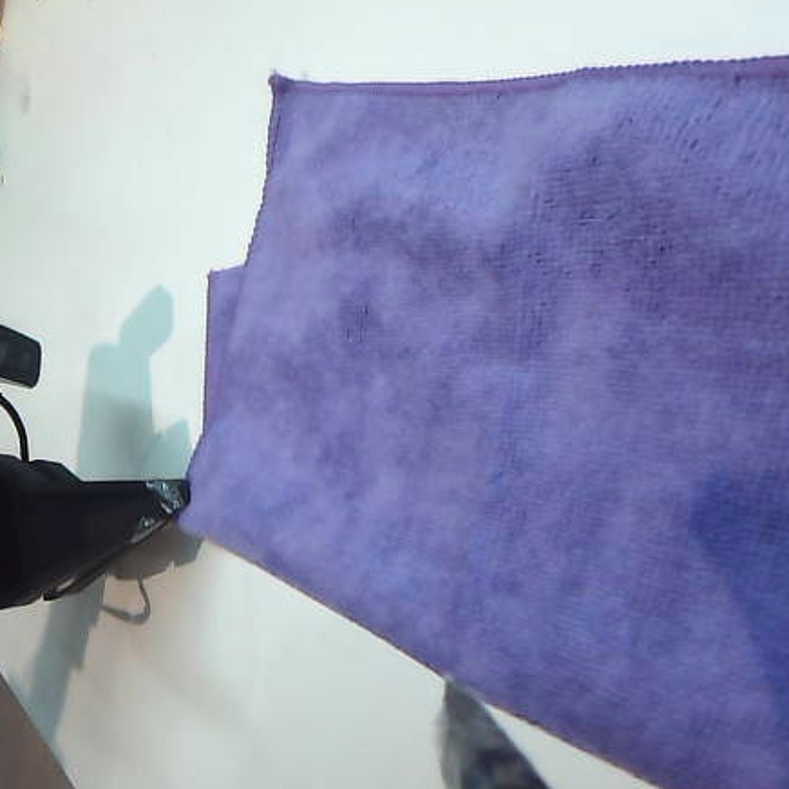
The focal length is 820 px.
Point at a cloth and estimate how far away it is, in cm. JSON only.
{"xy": [532, 408], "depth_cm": 21.9}
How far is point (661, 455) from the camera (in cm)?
18.9
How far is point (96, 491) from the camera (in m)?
0.337
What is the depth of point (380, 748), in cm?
25.6
